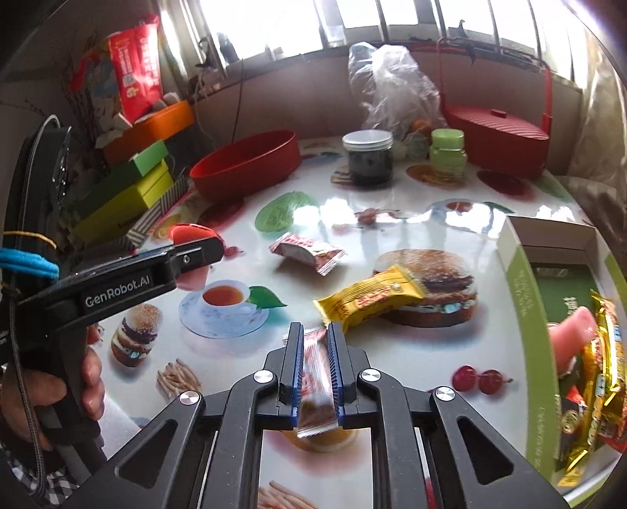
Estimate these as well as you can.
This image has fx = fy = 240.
Operator: the spot where the red-white snack located at [318, 255] is: what camera-relative move (left/right, up/down, forward/back) gets the pink jelly cup located at [192, 281] there? Give it in inches. Count right and down and forward as positive.
Robot: (3.4, -0.8, 2.4)
Operator: As the image shows it, is the pink jelly cup located at [192, 281] left or right of the yellow snack packet located at [392, 289]?
Robot: left
Operator: Looking at the gripper camera image, is the red-white snack located at [318, 255] wider than 2 inches? (Y/N)
Robot: N
